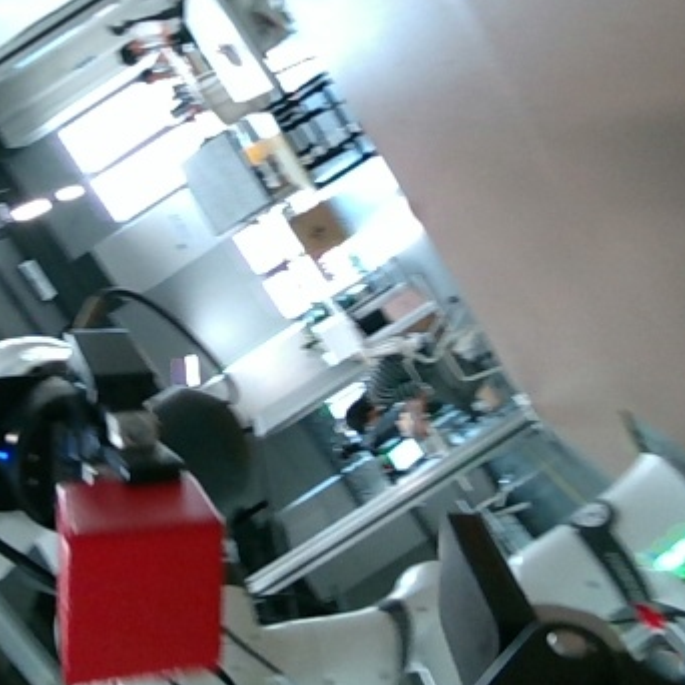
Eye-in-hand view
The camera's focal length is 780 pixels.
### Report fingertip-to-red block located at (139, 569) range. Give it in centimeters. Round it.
16

